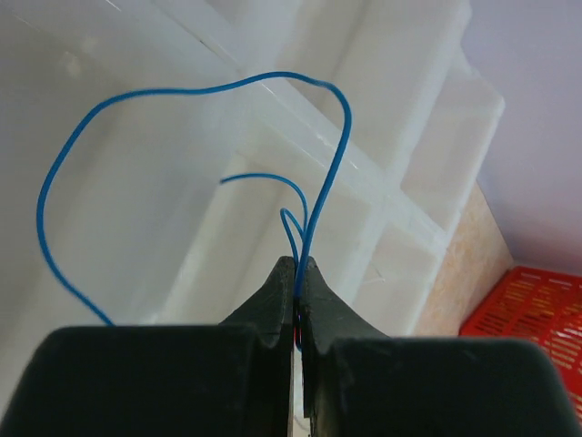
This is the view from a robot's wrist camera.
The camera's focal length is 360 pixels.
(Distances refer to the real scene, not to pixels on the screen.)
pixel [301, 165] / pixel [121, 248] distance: 105 millimeters
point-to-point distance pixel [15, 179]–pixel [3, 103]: 32 millimeters
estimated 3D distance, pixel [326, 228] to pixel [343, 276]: 31 millimeters
